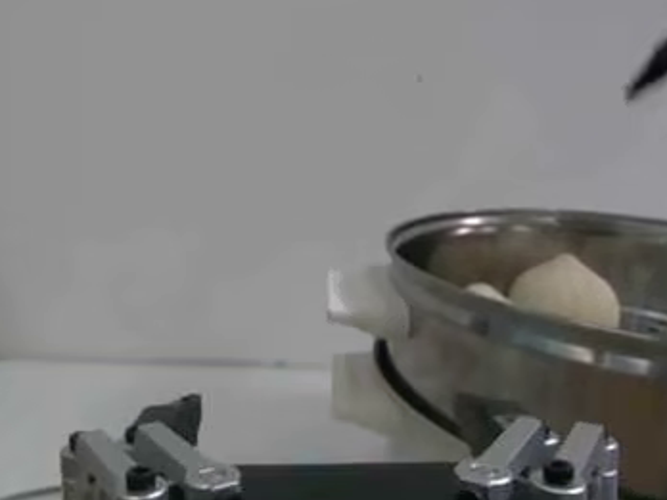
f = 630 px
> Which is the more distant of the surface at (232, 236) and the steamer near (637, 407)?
The surface at (232, 236) is more distant.
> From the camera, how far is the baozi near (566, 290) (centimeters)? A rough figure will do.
44cm from the camera.
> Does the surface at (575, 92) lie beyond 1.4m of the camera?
no
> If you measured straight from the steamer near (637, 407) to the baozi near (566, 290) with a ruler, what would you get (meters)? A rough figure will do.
It comes to 0.19m.
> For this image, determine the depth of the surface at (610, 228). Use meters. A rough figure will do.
That's 0.49m.
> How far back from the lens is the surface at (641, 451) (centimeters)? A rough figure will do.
The depth is 26cm.
